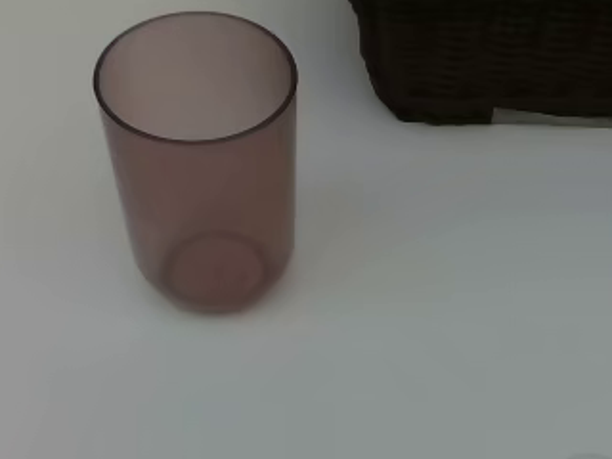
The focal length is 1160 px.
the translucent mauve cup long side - 11.1 centimeters
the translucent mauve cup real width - 6.3 centimeters
